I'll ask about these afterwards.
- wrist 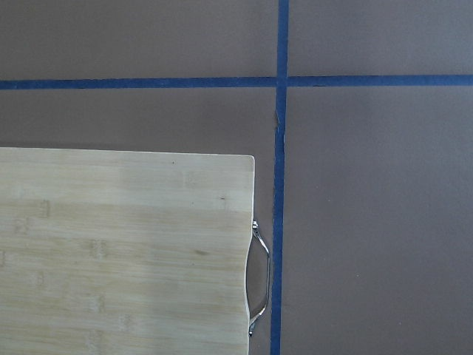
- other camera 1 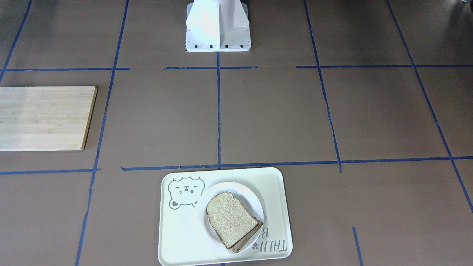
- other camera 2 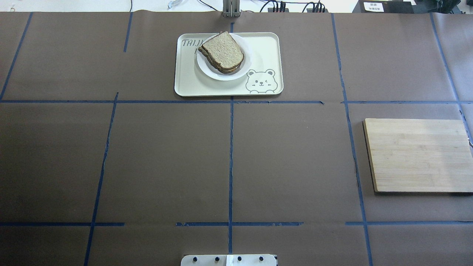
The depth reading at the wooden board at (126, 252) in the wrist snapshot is 352 mm.
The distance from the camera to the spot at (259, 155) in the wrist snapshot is 348 mm.
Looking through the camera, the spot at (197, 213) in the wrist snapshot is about 344 mm away.
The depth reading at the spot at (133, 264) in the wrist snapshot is 351 mm.
